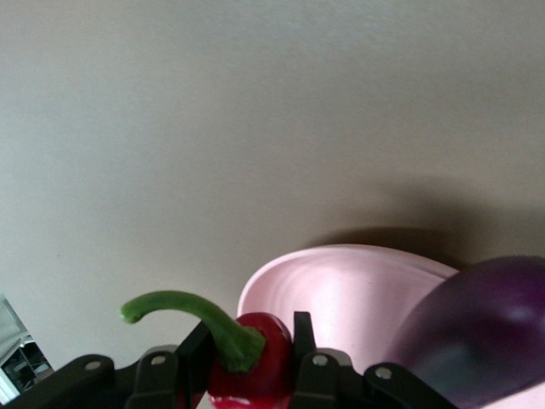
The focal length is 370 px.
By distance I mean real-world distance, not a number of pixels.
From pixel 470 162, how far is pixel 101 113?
0.801 feet

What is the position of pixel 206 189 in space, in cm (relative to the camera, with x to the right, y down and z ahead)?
(-4.3, -1.0, 24.3)

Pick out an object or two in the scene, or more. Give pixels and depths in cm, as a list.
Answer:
- purple eggplant [493,332]: 11.5 cm
- red chili pepper [257,368]: 12.7 cm
- pink plate [353,289]: 20.3 cm

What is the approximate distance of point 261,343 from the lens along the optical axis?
0.130m

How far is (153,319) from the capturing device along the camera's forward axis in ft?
1.289

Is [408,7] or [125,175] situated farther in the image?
[125,175]

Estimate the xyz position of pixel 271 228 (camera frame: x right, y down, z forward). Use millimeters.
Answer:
(-1, 15, 226)

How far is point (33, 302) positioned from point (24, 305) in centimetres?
7.8

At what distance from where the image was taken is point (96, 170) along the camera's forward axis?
0.310 m

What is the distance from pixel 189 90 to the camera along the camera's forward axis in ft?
0.692

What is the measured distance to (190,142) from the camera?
0.755 ft

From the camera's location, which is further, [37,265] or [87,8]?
[37,265]

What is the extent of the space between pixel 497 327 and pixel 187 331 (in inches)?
12.04

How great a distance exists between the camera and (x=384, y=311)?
19.7 cm

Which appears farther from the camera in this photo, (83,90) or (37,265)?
(37,265)

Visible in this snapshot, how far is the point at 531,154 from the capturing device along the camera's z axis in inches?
5.20

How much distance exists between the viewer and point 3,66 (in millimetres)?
312

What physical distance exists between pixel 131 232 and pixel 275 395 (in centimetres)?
24.4
